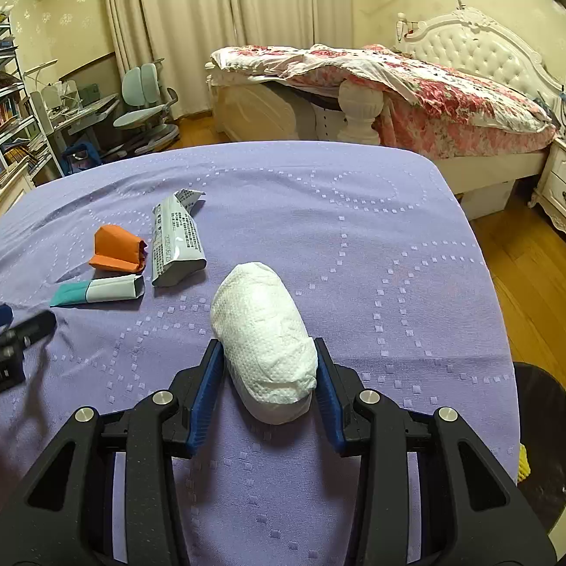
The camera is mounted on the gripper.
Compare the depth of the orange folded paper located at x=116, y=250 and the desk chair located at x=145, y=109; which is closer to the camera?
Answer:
the orange folded paper
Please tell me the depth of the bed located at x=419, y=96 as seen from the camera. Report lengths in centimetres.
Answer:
approximately 40.1cm
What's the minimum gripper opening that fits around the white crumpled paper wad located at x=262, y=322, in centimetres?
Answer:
approximately 3.4cm
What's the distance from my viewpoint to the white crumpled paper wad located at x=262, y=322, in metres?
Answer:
approximately 0.099m
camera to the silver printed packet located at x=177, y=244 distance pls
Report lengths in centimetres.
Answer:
approximately 15.5cm
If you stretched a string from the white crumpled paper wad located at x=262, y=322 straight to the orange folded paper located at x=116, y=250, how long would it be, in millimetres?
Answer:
approximately 134mm
